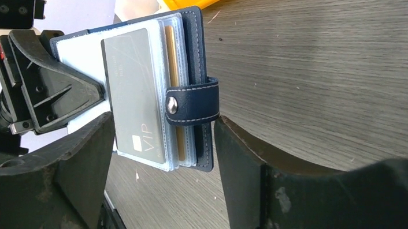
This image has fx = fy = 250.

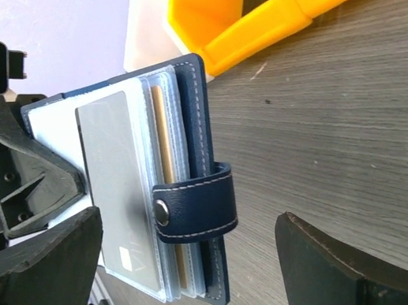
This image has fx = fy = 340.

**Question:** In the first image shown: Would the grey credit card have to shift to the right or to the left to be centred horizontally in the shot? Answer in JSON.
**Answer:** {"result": "right"}

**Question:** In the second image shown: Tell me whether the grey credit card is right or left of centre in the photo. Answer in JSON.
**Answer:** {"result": "left"}

